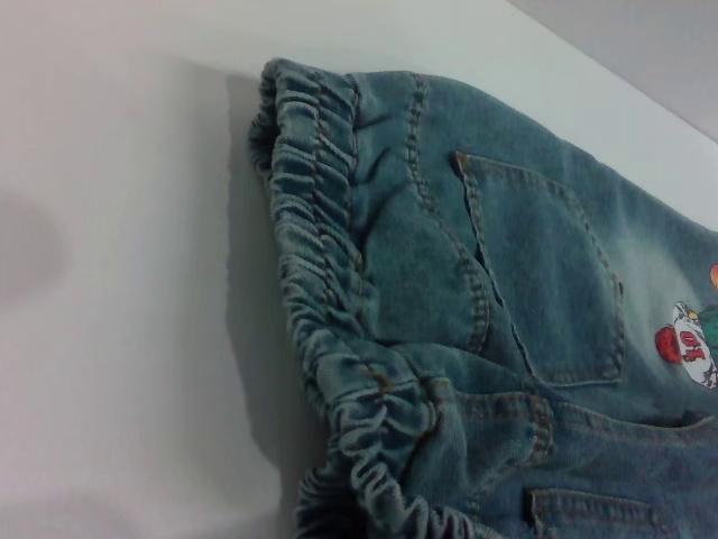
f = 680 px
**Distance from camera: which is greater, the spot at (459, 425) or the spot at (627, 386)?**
The spot at (627, 386).

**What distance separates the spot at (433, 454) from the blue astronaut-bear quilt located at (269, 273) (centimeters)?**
I can't see the blue astronaut-bear quilt here.

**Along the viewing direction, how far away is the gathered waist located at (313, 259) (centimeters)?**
Roughly 25.8 cm.

